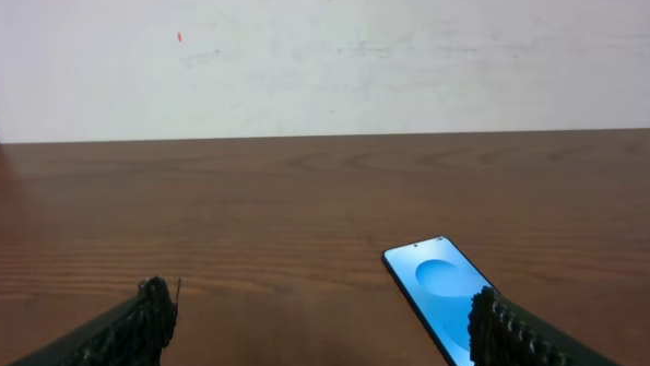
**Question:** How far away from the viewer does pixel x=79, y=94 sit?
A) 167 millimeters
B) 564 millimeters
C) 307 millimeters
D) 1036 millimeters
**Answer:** B)

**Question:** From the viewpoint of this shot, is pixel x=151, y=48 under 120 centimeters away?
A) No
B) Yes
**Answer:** B)

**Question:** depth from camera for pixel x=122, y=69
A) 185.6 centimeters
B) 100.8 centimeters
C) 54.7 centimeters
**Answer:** C)

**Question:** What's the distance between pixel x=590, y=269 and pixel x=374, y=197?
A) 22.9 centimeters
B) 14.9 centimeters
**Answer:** A)

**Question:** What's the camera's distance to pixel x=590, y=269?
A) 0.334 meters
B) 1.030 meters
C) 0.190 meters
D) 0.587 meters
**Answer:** A)

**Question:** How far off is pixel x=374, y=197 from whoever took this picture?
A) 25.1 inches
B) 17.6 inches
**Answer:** B)

